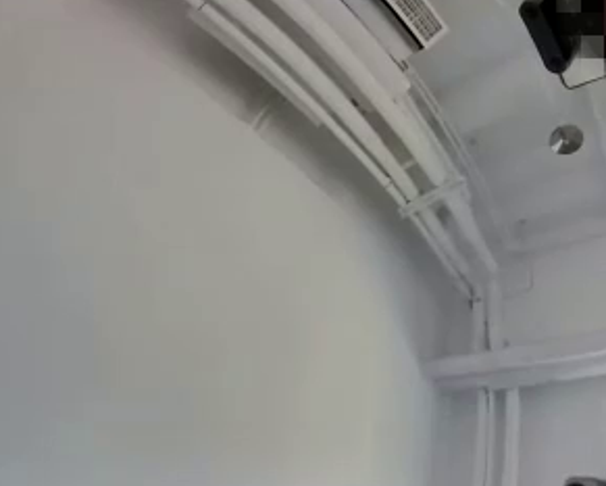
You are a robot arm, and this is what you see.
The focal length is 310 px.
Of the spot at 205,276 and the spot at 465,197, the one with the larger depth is the spot at 465,197.
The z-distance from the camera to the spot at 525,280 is 2.23 meters.
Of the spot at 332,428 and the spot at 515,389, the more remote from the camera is the spot at 515,389.
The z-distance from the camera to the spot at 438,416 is 1.96 meters.
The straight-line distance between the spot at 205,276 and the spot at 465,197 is 1.75 meters.
